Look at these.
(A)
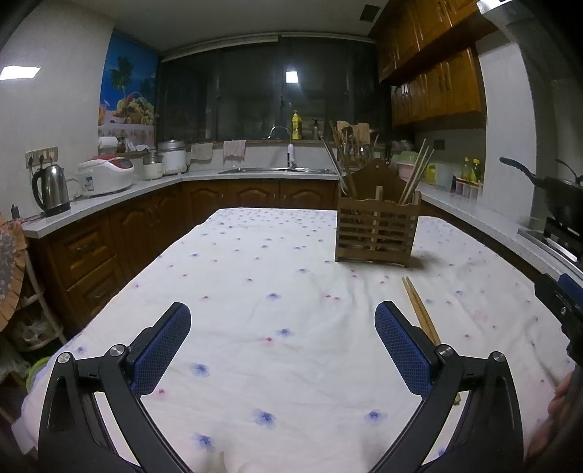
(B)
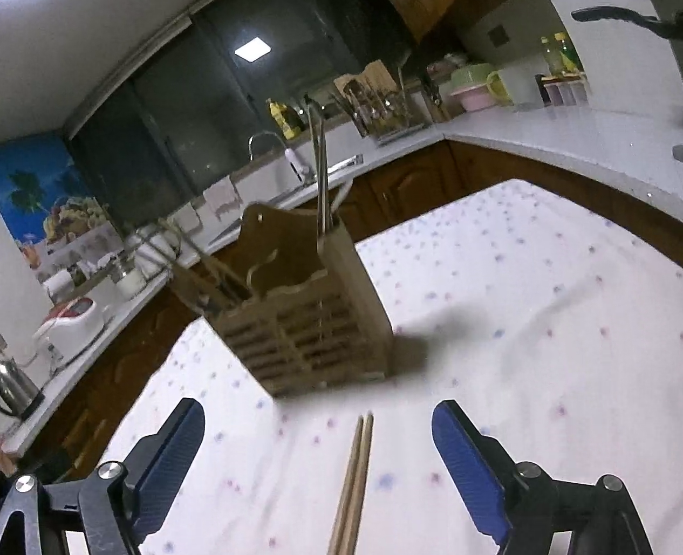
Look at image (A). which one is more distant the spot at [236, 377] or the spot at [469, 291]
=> spot at [469, 291]
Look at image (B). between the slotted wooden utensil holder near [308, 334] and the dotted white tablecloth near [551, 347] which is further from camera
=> slotted wooden utensil holder
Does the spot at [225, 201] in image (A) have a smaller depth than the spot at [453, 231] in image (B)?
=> No
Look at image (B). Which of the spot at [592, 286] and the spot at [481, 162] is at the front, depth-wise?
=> spot at [592, 286]
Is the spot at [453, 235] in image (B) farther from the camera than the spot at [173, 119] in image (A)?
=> No
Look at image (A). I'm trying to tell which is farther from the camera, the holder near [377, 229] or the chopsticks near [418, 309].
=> holder
